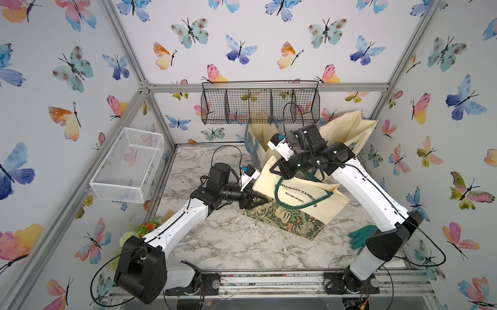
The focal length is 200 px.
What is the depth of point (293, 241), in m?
0.867
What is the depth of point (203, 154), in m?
1.197
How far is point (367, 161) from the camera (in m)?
1.187
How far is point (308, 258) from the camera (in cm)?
82.1
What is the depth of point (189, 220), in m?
0.514
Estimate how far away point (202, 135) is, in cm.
121.9
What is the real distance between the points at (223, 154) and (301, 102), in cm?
54.2
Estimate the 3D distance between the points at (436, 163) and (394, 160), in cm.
23.3
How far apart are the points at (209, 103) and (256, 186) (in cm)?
53.8
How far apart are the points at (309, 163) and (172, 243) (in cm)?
40.0
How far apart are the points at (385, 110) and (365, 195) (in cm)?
79.3
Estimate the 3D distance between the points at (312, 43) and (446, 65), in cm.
48.4
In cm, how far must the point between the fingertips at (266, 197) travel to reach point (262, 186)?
4.3
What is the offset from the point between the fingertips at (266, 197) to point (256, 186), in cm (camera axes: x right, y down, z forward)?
-3.9, -4.2, -0.5
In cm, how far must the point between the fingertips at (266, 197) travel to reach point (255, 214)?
8.2
